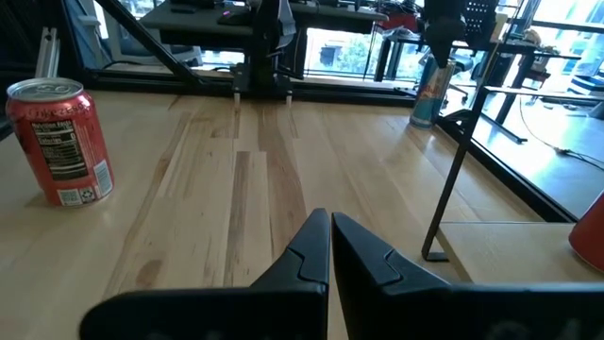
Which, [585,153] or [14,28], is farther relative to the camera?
[585,153]

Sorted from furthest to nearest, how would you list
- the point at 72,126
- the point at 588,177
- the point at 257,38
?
1. the point at 588,177
2. the point at 257,38
3. the point at 72,126

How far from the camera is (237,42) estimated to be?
964 mm

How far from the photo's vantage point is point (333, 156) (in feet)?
1.595

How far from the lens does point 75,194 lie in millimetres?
314

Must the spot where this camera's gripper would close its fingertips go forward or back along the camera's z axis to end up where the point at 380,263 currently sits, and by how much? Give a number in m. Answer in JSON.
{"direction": "back", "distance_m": 0.043}

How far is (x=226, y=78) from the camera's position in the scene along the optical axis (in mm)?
688

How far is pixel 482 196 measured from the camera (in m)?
0.436

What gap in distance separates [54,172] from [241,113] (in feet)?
1.087

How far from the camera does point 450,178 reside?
27.8cm

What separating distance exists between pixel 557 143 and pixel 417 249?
133.65 inches

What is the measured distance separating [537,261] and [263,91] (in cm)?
53.2

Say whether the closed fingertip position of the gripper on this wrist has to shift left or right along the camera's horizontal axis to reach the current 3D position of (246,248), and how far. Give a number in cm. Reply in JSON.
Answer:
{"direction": "left", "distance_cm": 7.2}

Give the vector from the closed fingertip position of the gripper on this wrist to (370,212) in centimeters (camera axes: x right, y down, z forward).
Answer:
(6.7, 3.3, 27.2)

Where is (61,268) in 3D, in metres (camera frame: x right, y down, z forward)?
(-0.216, 0.086, 0.266)

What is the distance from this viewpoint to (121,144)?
0.441 meters

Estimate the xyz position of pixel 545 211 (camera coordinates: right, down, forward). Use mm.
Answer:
(317, 54, 406)

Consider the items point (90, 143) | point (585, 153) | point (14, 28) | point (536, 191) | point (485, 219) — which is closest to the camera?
point (90, 143)

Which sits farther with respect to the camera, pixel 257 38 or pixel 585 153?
pixel 585 153

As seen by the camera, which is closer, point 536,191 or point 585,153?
point 536,191

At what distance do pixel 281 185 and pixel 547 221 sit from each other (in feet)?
1.161

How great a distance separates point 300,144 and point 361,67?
3.293m

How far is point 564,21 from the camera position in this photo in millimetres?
3557

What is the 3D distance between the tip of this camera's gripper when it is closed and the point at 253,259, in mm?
212

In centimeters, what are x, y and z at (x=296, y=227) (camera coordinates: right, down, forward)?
(-1.2, 6.3, 34.4)

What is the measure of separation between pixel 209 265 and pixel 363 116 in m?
0.457

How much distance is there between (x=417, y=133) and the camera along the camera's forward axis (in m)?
0.599
